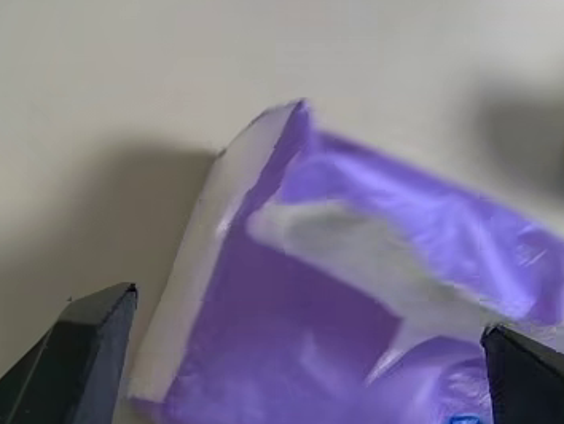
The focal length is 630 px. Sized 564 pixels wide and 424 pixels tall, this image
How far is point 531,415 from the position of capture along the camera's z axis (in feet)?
0.296

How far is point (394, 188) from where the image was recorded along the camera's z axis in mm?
171

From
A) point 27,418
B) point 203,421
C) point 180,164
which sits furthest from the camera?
point 180,164

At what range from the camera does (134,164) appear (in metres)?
0.195

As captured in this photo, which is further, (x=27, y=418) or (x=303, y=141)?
(x=303, y=141)

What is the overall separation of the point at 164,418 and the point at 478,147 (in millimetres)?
169

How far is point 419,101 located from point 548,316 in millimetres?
99

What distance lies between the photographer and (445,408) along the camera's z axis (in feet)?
0.514

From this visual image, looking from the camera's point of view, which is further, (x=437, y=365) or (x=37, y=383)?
(x=437, y=365)

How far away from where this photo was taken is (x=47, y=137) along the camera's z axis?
18.9cm

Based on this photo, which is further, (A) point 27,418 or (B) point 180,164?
(B) point 180,164

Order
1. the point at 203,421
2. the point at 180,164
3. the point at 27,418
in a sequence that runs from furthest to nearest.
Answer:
the point at 180,164, the point at 203,421, the point at 27,418

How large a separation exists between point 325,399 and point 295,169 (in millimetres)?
56

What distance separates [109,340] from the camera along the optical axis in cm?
8.8

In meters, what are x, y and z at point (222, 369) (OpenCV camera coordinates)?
(-0.014, 0.037, 0.144)

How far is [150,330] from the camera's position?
0.158m

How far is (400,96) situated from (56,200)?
13.2 centimetres

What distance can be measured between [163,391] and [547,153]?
19.6cm

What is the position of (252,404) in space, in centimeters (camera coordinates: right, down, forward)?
(-0.7, 4.5, 14.4)

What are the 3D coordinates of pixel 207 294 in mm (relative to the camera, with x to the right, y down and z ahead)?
(-17, 19, 147)

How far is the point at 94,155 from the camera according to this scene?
19.2cm

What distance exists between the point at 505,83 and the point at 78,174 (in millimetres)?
178

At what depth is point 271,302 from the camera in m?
0.149
